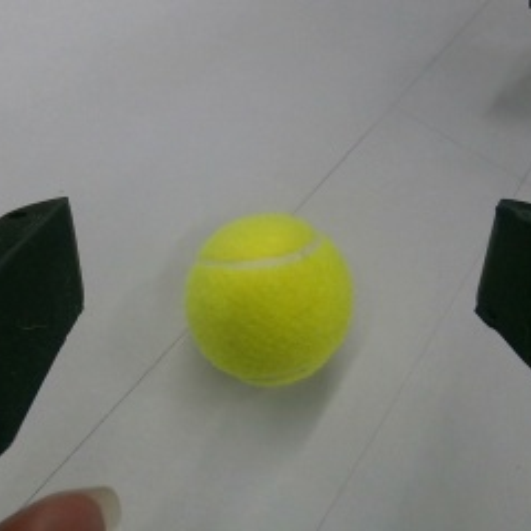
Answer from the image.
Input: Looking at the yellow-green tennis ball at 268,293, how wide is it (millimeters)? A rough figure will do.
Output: 61 mm.
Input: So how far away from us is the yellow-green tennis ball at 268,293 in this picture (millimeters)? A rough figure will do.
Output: 163 mm.
